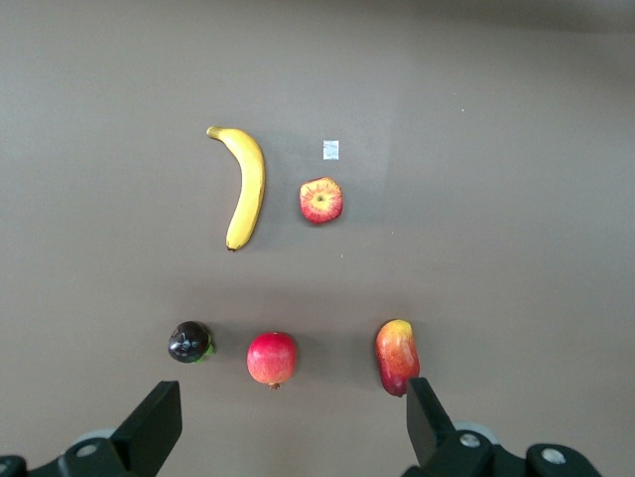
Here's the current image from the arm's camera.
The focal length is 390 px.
The apple at pixel x=320, y=194 lies at roughly 55.5cm from the camera.
Going straight from the apple at pixel x=320, y=194 to the yellow banana at pixel x=241, y=144 covers 14.2cm.
Width-wise, the apple at pixel x=320, y=194 comes in at 6.3cm.
The range from the camera to the yellow banana is 57.3cm.
